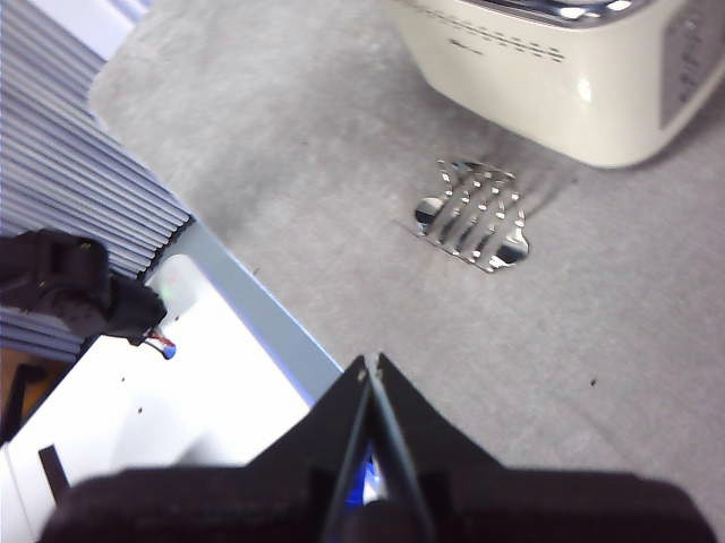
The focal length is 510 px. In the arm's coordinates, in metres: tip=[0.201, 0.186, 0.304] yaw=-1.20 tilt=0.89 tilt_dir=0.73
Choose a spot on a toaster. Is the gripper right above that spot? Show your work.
Toaster: at (600, 82)
Spot straight below the gripper: (531, 475)
Offset right in the image ~ 0.082 m
Offset up in the image ~ 0.211 m
Image right, in the arm's axes = (cos(yaw), sin(yaw)) = (cos(-1.20), sin(-1.20)) = (0.362, -0.932)
Image up, in the arm's axes = (-sin(yaw), cos(yaw)) = (0.932, 0.362)
Move = offset right * image right + offset up * image up = 0.082 * (0.362, -0.932) + 0.211 * (0.932, 0.362) = (0.226, 0.000) m
Target = tip + move = (0.201, 0.186) + (0.226, 0.000) = (0.427, 0.186) m
Length of the move = sqrt(0.226**2 + 0.000**2) = 0.226 m
Lined up (within 0.02 m)? 0.226 >= 0.02, so no
